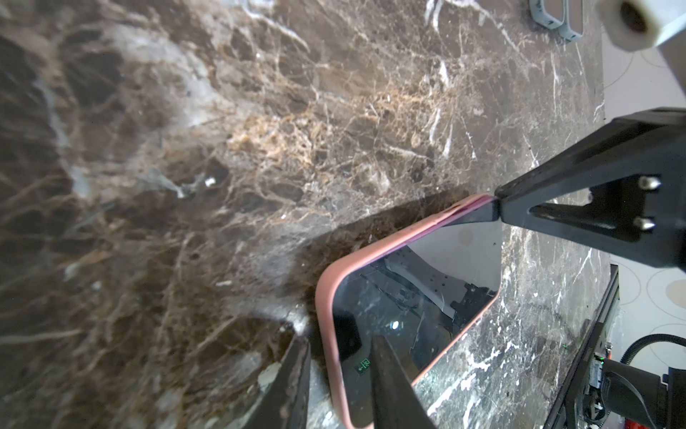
> Tell me the sideways distance I'd have to cover to line up with the pink phone case at pixel (325, 297). Measure in centimetres. Format: JSON Positive means right.
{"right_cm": -0.5}
> Measure how far the pink phone case at pixel (325, 297) sits above or below the gripper's centerline in the wrist view. Measure in centimetres. Format: JSON Use signs: + is up.
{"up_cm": 1.9}
